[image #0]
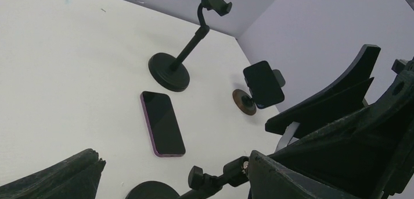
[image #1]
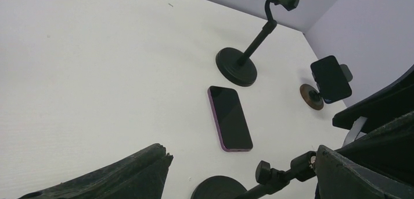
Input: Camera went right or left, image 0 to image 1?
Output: left
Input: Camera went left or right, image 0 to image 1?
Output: left
